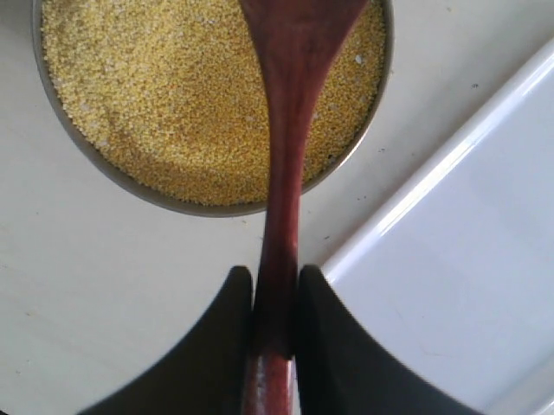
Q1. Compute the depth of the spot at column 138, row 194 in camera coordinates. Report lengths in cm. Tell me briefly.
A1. Relative to the camera, the spot at column 138, row 194 sits at a depth of 19.5cm.

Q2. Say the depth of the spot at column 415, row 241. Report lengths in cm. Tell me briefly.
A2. The range from the camera to the spot at column 415, row 241 is 27.9cm.

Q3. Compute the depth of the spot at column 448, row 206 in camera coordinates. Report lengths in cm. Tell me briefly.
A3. The spot at column 448, row 206 lies at roughly 27.3cm from the camera.

